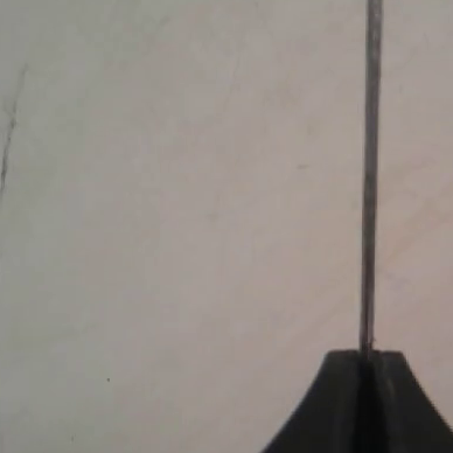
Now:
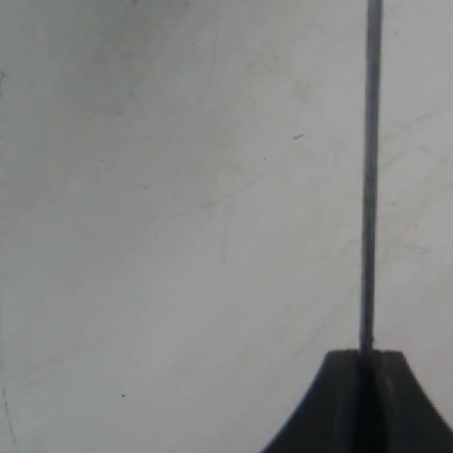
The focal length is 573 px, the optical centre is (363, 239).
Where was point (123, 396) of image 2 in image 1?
[108, 381]
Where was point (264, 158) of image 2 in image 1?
[268, 181]
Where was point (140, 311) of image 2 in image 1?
[135, 305]
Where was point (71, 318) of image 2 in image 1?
[67, 304]
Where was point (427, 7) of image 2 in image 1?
[429, 72]
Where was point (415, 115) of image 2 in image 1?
[408, 162]
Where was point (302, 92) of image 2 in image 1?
[310, 129]
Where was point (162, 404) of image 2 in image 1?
[146, 392]
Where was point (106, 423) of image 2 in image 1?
[89, 404]
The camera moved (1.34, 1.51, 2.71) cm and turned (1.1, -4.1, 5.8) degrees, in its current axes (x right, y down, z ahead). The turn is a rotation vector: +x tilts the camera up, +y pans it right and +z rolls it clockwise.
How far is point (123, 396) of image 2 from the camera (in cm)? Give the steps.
Same point in image 1: (108, 381)
Lens distortion: small
Without the rotation = (108, 381) rotated by (-1.1, 4.1, -5.8) degrees = (170, 411)
Shift in x = 170 - 123 = 47 px
Pixels from centre = 170 - 363 = -193 px
Depth = (focal length * move right - pixels from centre * move ahead) / shift = (573 * 1.34 - (-193) * 2.71) / 47 = (767.82 - (-523.03)) / 47 = 1290.85 / 47 = 27.5 cm
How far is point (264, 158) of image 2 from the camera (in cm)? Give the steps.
Same point in image 1: (268, 181)
Lens distortion: small
Without the rotation = (268, 181) rotated by (-1.1, 4.1, -5.8) degrees = (305, 200)
Shift in y = 200 - 158 = 42 px
Pixels from centre = 200 - 239 = -39 px
Depth = (focal length * move down - pixels from centre * move ahead) / shift = (573 * 1.51 - (-39) * 2.71) / 42 = (865.23 - (-105.69)) / 42 = 970.92 / 42 = 23.1 cm
